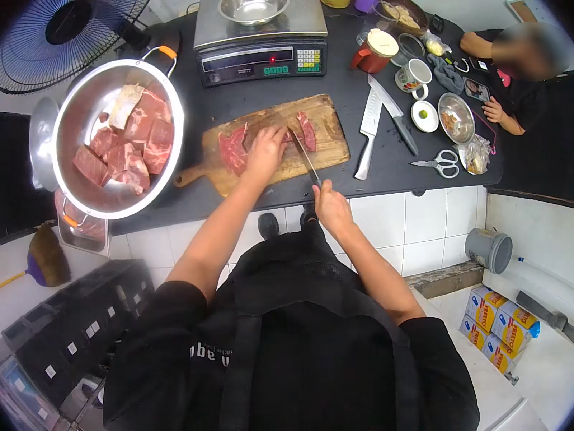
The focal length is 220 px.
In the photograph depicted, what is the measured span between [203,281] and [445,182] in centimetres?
72.8

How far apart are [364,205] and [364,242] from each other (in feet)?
3.417

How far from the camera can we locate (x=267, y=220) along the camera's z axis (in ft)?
4.342

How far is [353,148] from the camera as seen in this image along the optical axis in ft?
1.820

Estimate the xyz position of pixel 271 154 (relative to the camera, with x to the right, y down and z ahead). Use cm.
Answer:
(-3.1, -12.5, 44.3)

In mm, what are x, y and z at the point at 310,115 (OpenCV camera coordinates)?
(60, -255, 519)

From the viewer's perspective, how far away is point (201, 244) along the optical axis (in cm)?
32.3

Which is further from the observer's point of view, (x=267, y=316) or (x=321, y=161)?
(x=321, y=161)

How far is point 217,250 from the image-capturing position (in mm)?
340

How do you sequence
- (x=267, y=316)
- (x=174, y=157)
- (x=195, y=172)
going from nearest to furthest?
(x=267, y=316) → (x=174, y=157) → (x=195, y=172)

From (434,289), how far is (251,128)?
1572 millimetres

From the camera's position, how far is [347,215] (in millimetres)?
436

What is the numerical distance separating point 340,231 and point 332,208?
50 mm

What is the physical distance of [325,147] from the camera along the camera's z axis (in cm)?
53.4

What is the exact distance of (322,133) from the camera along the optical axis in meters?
0.529

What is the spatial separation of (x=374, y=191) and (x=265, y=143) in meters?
0.326

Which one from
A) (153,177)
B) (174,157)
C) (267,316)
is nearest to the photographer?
(267,316)

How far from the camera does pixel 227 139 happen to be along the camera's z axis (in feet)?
1.684

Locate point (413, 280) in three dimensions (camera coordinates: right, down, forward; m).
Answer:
(0.932, 0.468, 1.380)

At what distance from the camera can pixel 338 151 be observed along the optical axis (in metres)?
0.536

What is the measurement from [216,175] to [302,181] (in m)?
0.225

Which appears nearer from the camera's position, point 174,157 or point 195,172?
point 174,157

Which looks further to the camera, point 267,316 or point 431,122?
point 431,122
